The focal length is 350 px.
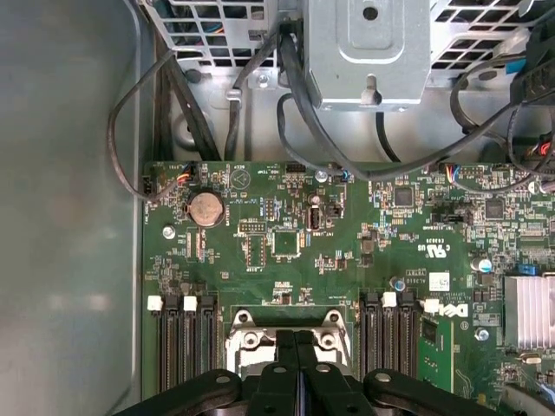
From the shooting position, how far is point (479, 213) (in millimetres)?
215

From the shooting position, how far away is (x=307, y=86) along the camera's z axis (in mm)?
145

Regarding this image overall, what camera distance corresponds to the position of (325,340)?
0.203 m

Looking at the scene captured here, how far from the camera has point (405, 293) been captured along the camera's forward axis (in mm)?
195

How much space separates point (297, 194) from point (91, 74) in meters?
0.126

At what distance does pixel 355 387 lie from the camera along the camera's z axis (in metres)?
0.106

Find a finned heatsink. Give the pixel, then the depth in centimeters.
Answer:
(529, 312), 20.2 centimeters

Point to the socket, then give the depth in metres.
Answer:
(251, 340), 0.205 metres

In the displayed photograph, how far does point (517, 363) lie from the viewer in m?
0.212

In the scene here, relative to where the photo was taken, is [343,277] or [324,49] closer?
[324,49]

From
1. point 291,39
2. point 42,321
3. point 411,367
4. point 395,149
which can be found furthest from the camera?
point 395,149

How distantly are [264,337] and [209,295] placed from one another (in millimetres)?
42

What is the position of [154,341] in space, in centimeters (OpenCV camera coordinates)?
(-7.4, 8.0, 20.9)

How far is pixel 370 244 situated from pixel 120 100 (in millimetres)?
163

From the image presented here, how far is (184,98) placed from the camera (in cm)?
22.2

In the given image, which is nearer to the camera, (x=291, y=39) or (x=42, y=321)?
(x=42, y=321)

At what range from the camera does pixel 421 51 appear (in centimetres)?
13.5

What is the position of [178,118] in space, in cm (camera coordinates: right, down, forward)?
(-6.5, -6.3, 22.9)

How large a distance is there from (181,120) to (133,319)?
5.11 inches
